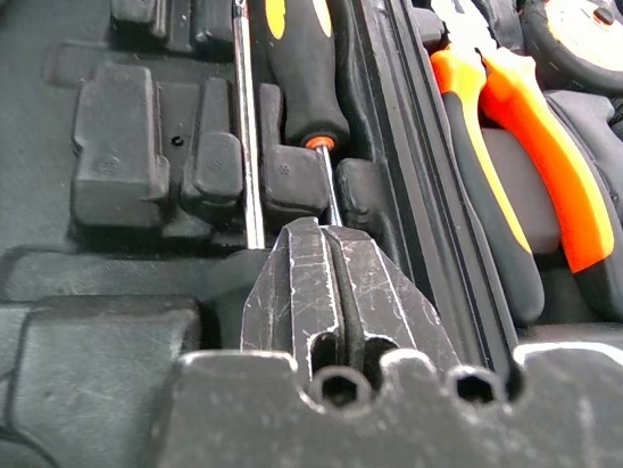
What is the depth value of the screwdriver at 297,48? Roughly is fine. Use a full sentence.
In this image, the depth of the screwdriver at 297,48 is roughly 14 cm.
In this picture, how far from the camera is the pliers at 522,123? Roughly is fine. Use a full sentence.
From the lens, the pliers at 522,123 are about 16 cm away.
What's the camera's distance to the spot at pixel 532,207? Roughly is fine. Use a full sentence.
Judging by eye, the spot at pixel 532,207 is 15 cm from the camera.
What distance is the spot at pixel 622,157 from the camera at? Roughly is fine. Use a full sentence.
The z-distance from the camera to the spot at pixel 622,157 is 16 cm.
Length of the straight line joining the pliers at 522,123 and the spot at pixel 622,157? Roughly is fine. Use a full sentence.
The segment joining the pliers at 522,123 and the spot at pixel 622,157 has a length of 4 cm.
